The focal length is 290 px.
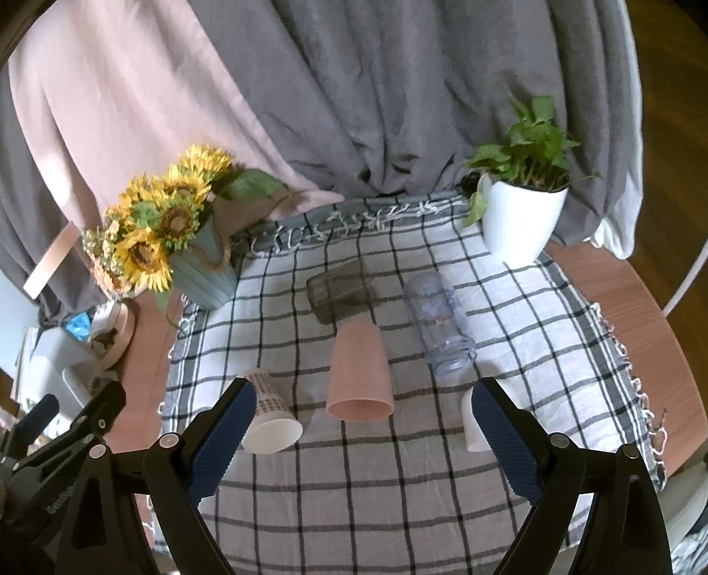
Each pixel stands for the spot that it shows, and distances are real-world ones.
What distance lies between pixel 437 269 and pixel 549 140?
0.266 m

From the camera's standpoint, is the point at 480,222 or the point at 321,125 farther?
the point at 480,222

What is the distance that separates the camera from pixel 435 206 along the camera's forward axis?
534 mm

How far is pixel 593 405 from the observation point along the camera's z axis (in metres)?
0.245

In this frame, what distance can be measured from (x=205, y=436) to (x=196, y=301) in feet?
1.522

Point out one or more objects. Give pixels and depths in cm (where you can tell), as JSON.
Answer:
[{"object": "pink cup", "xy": [359, 377], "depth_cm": 28.4}, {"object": "white cup", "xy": [472, 423]}, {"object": "white plant pot", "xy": [518, 222], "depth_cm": 35.5}, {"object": "sunflower vase", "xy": [205, 269], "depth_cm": 42.0}, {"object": "dark glass", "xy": [343, 290]}, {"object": "checked cloth", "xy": [359, 493], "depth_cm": 25.5}]

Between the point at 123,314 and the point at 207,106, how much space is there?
1.593 feet

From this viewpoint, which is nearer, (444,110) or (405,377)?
(405,377)

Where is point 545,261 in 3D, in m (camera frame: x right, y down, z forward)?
(0.325, -0.048, 0.410)

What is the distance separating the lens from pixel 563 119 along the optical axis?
0.312 meters

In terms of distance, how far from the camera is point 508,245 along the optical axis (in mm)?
401

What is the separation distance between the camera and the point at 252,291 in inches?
19.72

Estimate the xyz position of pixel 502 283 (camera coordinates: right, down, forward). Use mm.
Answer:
(229, -8, 405)

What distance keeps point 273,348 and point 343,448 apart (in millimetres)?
183

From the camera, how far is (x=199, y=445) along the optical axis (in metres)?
0.065

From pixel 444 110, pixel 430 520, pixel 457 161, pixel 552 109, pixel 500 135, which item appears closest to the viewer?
pixel 430 520

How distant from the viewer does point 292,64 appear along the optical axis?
0.310m

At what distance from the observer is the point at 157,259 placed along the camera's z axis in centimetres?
29.5
